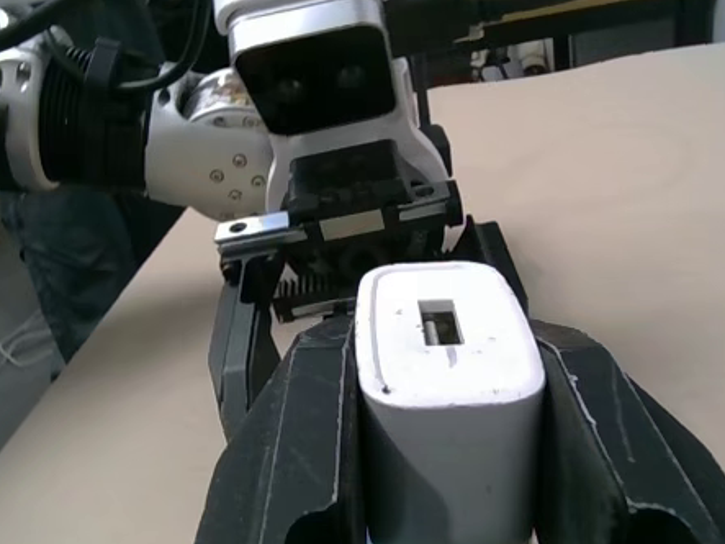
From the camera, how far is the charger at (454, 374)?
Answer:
7.3 cm.
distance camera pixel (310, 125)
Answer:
Approximately 19.4 cm.
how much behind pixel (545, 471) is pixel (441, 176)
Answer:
The gap is 14.5 cm.
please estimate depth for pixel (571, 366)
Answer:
I'd say 7.3 cm.
